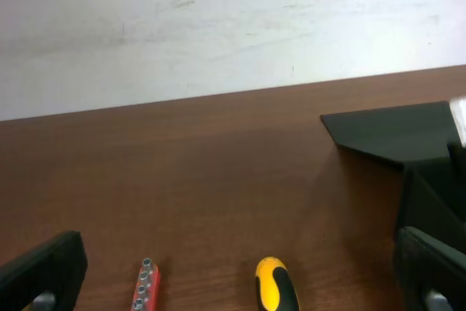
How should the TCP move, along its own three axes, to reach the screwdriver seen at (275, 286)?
2.5 cm right; 13.6 cm down; 9.4 cm forward

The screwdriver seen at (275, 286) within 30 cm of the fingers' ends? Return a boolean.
True

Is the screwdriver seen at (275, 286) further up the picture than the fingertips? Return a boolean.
False

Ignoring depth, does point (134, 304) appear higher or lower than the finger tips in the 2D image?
Lower

